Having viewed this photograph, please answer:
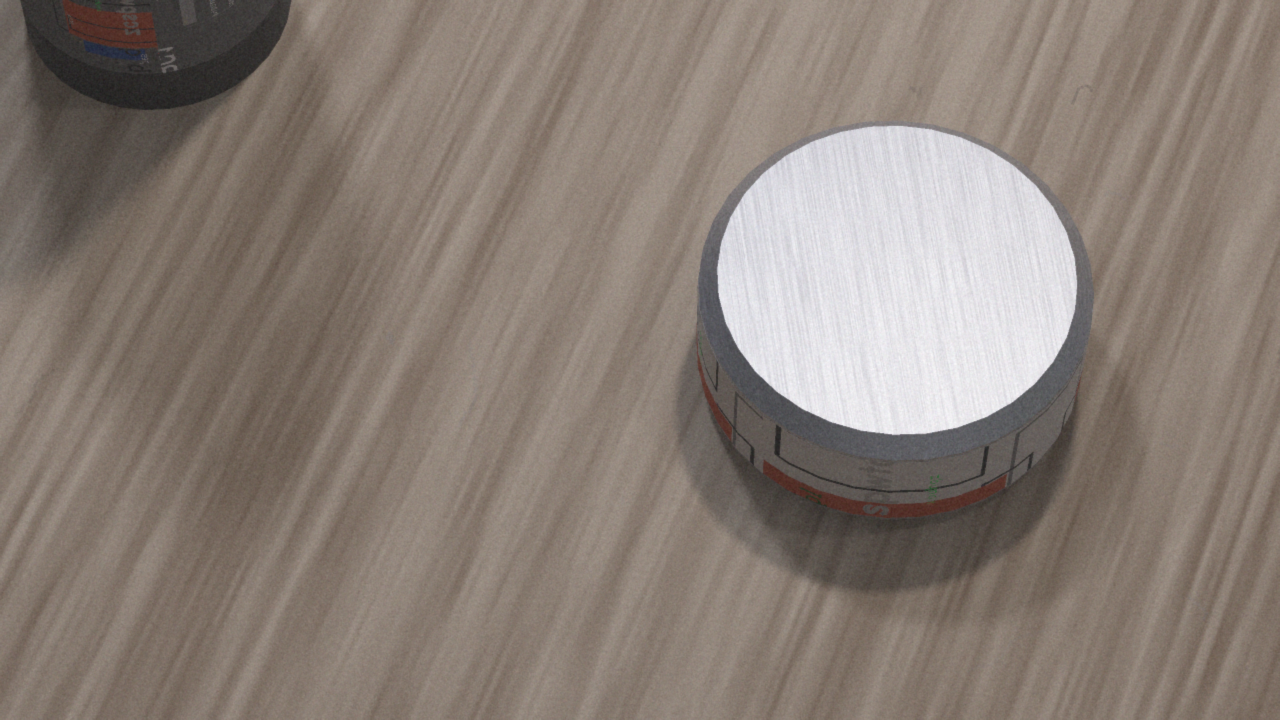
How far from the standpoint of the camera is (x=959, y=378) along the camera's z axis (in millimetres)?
837

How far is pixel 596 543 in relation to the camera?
85.7 cm

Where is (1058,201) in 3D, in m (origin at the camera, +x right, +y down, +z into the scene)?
(0.091, -0.034, 0.863)

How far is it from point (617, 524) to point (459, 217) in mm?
86

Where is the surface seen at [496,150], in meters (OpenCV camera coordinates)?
(-0.033, -0.048, 0.907)

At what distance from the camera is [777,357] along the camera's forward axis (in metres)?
0.840

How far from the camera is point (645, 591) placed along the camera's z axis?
852 millimetres

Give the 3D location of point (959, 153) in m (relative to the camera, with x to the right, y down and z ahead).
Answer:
(0.070, -0.045, 0.865)

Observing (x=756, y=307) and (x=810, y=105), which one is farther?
(x=810, y=105)

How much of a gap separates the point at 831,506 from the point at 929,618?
3.2 centimetres

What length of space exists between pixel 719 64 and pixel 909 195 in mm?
78

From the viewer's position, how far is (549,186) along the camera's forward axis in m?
0.902

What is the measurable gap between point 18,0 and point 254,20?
0.206ft

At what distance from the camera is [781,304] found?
0.846m

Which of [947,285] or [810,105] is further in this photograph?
[810,105]

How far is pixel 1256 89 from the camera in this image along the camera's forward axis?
91.6 cm

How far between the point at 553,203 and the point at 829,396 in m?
0.098

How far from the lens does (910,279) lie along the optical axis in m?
0.849

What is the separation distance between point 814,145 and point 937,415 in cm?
7.2

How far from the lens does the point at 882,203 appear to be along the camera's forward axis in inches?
33.81
